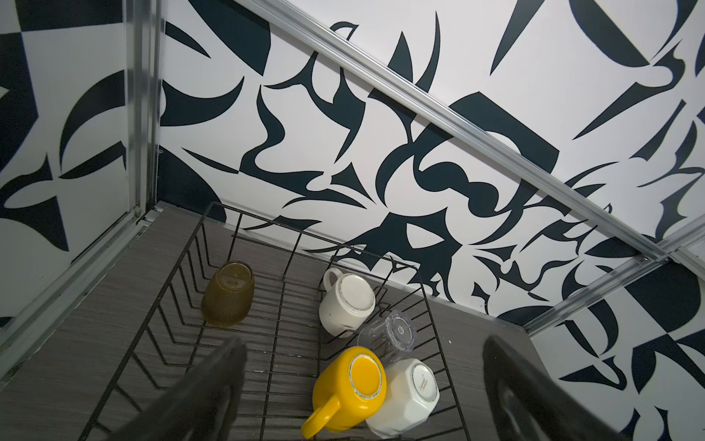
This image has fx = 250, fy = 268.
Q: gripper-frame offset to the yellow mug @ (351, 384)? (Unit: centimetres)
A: Left: 1.0 cm / down: 23.8 cm / forward: 12.5 cm
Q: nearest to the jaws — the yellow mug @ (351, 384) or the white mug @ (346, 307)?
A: The yellow mug
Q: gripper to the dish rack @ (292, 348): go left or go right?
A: Left
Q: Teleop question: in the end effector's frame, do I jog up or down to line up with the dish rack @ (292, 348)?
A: Down
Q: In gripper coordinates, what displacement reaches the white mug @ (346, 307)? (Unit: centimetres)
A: Left: 2.2 cm / down: 23.7 cm / forward: 24.4 cm
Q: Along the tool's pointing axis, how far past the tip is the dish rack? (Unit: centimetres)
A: 22.2 cm
